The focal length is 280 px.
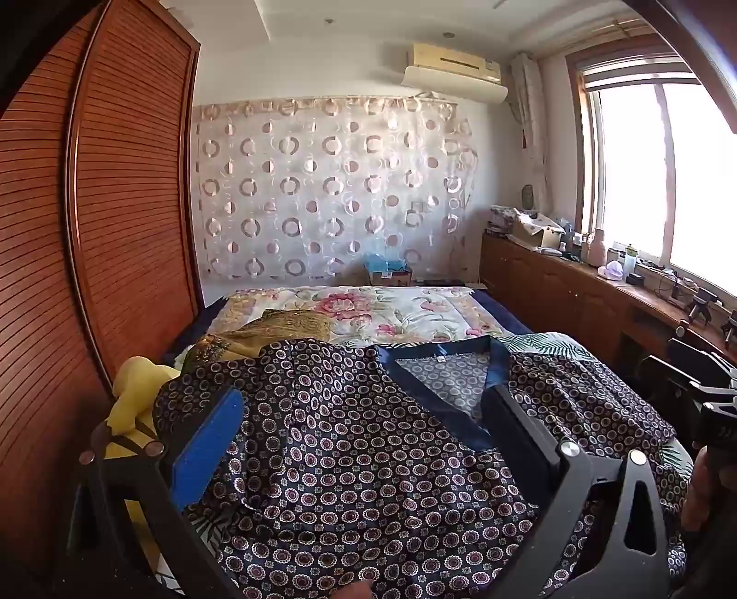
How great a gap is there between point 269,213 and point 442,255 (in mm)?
1357

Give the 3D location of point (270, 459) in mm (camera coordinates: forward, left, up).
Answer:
(230, 86, -138)

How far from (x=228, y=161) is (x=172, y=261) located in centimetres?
118.6

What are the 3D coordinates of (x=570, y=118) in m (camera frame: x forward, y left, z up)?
(1.257, -1.477, 1.368)

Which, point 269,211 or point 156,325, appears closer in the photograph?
point 156,325

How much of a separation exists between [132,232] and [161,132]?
428 millimetres

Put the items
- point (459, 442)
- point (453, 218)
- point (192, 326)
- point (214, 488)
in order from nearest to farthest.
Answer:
point (214, 488) → point (459, 442) → point (192, 326) → point (453, 218)

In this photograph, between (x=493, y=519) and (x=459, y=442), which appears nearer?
(x=493, y=519)

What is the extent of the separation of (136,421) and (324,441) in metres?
0.378

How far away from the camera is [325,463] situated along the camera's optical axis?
0.256 metres

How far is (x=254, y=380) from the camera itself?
310 mm

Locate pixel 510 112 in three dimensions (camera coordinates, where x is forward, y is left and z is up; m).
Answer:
(1.746, -1.257, 1.683)

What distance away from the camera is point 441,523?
0.183m

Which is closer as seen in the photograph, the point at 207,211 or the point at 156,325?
the point at 156,325

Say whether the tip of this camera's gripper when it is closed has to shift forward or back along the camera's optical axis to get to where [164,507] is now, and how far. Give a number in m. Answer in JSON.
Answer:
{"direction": "back", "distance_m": 0.089}

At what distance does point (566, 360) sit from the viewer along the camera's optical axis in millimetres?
407

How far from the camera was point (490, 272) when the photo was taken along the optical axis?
82.50 inches

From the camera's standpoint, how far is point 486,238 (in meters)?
2.112

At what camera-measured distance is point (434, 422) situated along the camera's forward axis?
0.315m

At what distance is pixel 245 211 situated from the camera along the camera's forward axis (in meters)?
1.876

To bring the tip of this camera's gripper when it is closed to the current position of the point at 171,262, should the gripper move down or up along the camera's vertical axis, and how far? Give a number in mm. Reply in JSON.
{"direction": "up", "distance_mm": 225}

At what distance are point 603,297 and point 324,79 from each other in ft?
7.406

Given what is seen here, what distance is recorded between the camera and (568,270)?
127.8cm

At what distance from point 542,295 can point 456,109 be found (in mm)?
1527

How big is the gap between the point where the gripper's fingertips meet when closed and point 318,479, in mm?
173

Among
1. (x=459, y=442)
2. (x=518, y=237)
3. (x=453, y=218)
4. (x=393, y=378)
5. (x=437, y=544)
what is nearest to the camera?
(x=437, y=544)

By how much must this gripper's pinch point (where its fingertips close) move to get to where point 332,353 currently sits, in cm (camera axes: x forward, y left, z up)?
(25.4, 4.1, -2.3)
